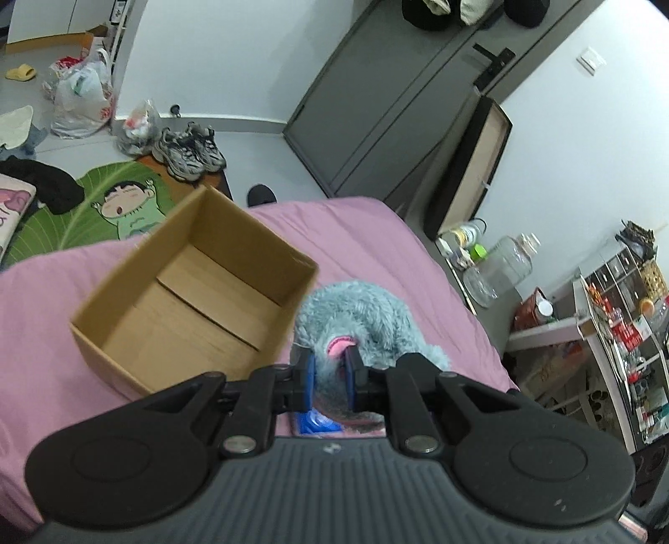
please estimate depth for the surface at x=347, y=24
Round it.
The depth is 105 cm.

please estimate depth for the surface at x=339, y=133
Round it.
The depth is 130 cm.

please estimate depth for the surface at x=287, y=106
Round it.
The depth is 137 cm.

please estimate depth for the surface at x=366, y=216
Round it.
The depth is 59 cm.

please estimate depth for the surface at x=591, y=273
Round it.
The depth is 65 cm.

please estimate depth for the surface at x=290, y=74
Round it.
The depth is 119 cm.

